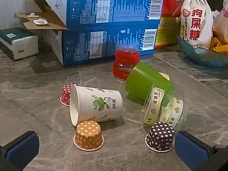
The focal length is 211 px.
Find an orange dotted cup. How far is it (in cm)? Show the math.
Location: (88, 136)
Edges: (88, 120), (88, 150)
Size in pixels = 150 - 120 = 30 px
Physical size ≈ 4.8 cm
Distance = focal length × physical size / size in pixels = 211 × 4.8 / 30 = 33.8 cm
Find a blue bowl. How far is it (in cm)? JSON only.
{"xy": [210, 55], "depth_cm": 55.7}
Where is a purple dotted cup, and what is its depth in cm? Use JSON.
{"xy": [160, 136], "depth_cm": 31.4}
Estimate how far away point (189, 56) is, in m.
0.623
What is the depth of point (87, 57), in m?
0.577
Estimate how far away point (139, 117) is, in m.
0.396
